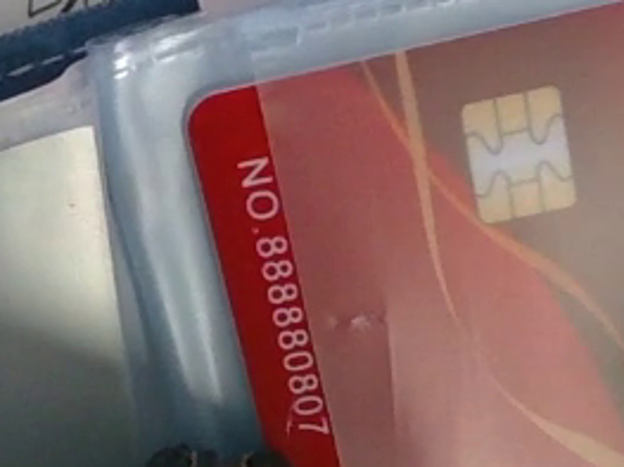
Camera distance of the red credit card at (570, 328) (inches)? Use a full sentence. The picture puts the red credit card at (570, 328) at a depth of 3.7 inches.
How much distance separates the camera from pixel (79, 325) (inches)? Use a full sentence. Pixel (79, 325) appears at a camera distance of 3.6 inches.
Tell me how far into the scene pixel (551, 164) sits, measured from the camera. [inches] Use a full sentence. The camera sees pixel (551, 164) at a depth of 3.5 inches.
In this picture, how far from the camera is pixel (591, 131) (inches)? Use a full sentence. The camera is separated from pixel (591, 131) by 3.5 inches.
In this image, is pixel (74, 321) over 5 inches away from the camera? No.
What distance is pixel (195, 245) from the camera at (inches)? Use a full sentence. The range from the camera to pixel (195, 245) is 3.5 inches.
Need depth of pixel (516, 176) from the camera. [inches] Use a full sentence. From where the picture was taken, pixel (516, 176) is about 3.5 inches away.
